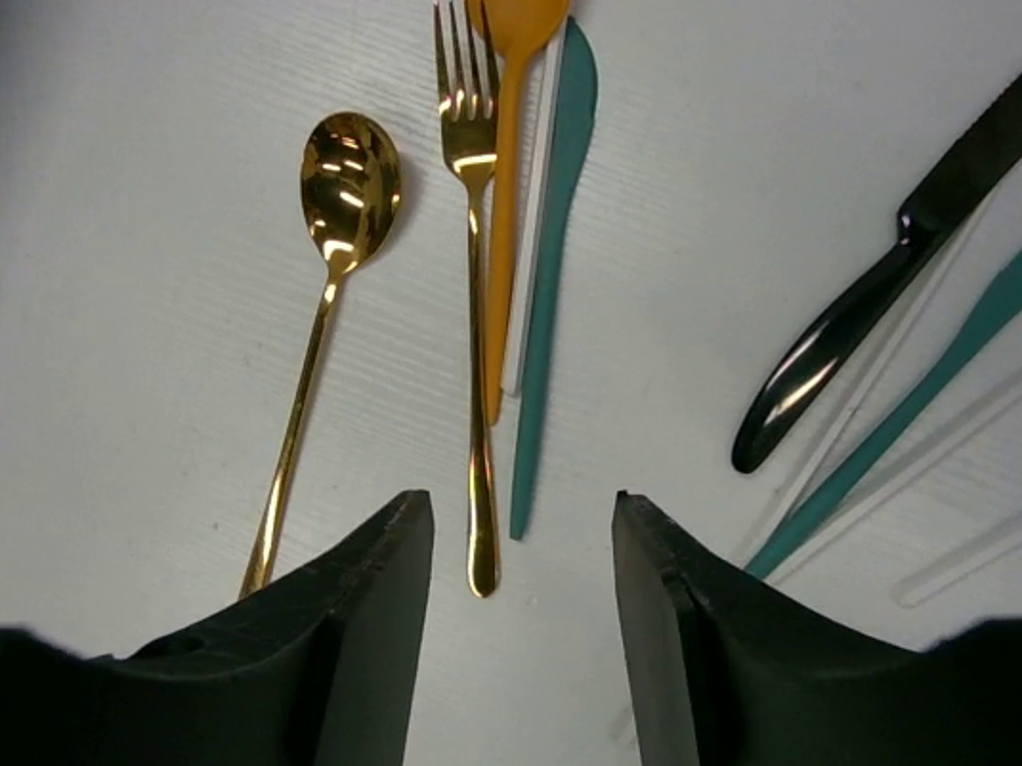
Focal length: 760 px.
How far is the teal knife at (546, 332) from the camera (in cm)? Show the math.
Physical span ~ 18.1 cm
Opposite edges: (520, 538), (584, 38)
Span in the image = sqrt((584 - 520)**2 + (538 - 38)**2) = 504 px
Depth = focal length * physical span / span in the image = 760 * 18.1 / 504 = 27.3 cm
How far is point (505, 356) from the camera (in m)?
0.27
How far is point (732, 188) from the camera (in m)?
0.26
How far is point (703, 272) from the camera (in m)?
0.26
